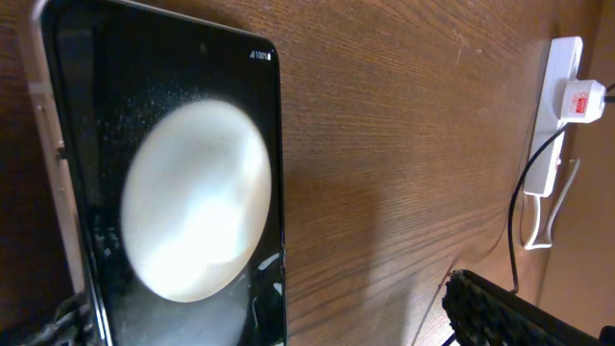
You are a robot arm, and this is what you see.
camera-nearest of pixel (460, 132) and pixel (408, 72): pixel (408, 72)
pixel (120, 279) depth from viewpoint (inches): 3.1
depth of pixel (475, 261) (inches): 13.0
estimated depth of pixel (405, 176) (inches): 7.8
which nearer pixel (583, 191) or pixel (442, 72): pixel (442, 72)
